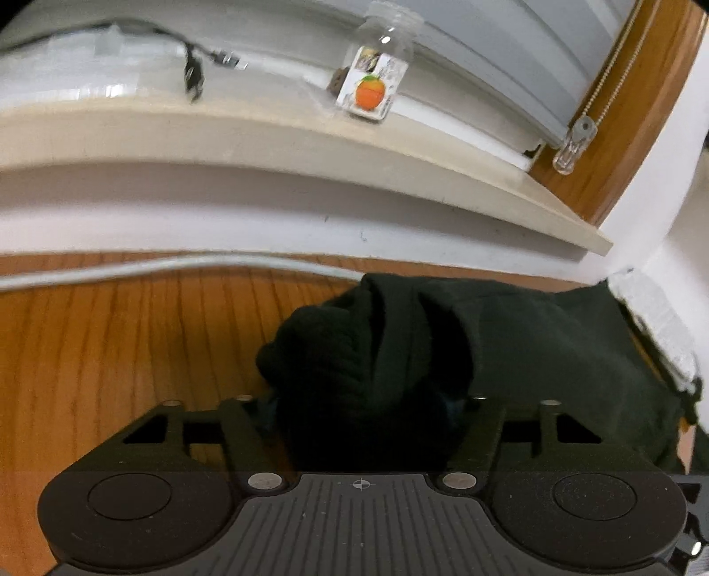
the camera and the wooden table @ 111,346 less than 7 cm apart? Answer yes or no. no
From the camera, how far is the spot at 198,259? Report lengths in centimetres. 19.7 cm
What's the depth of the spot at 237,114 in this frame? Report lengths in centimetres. 12.5 cm
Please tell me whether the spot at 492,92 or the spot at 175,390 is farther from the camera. the spot at 492,92
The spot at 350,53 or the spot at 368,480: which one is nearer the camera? the spot at 368,480
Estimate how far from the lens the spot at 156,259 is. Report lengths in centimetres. 18.2 cm
